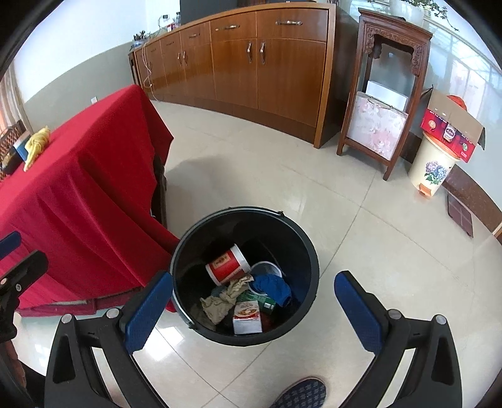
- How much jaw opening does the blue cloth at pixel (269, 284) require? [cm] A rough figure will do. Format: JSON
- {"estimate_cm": 5}
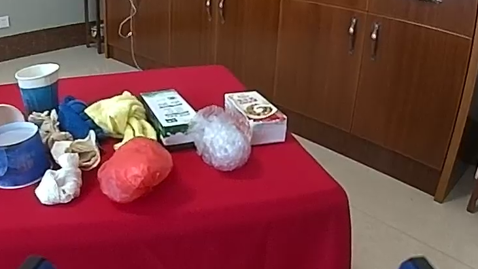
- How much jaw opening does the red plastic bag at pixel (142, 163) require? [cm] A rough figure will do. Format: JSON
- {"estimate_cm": 8}
